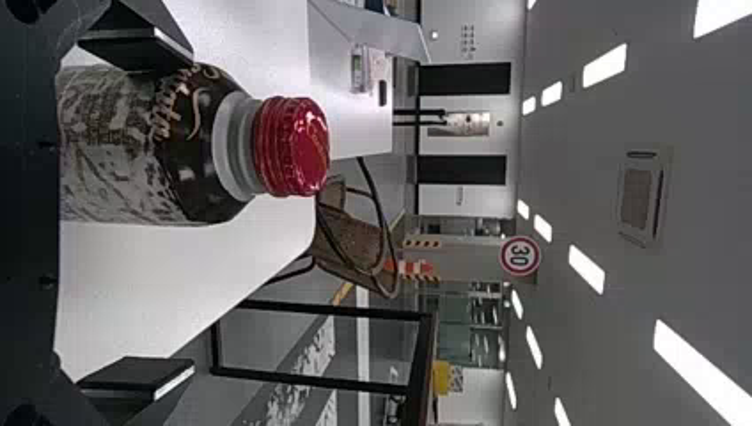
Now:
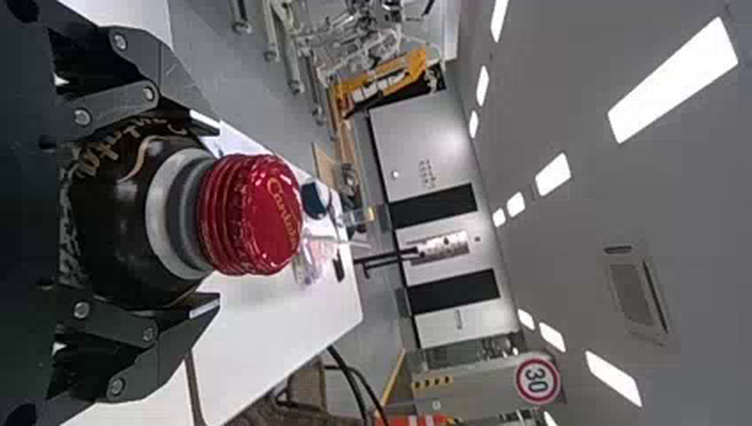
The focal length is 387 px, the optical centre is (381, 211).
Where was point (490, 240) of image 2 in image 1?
[512, 128]
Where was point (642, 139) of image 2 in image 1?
[726, 35]
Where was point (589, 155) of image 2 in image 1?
[652, 49]
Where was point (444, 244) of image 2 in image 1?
[465, 121]
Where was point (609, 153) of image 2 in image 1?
[677, 48]
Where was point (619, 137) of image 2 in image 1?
[697, 32]
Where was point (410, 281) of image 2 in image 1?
[422, 150]
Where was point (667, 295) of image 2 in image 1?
[670, 204]
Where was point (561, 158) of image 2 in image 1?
[620, 49]
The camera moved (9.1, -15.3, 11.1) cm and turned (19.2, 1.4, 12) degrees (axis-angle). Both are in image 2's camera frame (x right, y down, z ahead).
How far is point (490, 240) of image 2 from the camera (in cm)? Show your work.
In image 1: (512, 128)
Lens distortion: small
Without the rotation = (512, 128) rotated by (-19.2, -1.4, -12) degrees = (492, 235)
Parallax in y = 235 - 240 = -5 px, too small to triangulate
Depth ≈ 822.3 cm
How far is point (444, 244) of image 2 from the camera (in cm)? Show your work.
In image 1: (465, 121)
Lens distortion: small
Without the rotation = (465, 121) rotated by (-19.2, -1.4, -12) degrees = (447, 238)
Parallax in y = 238 - 244 = -6 px, too small to triangulate
Depth ≈ 835.4 cm
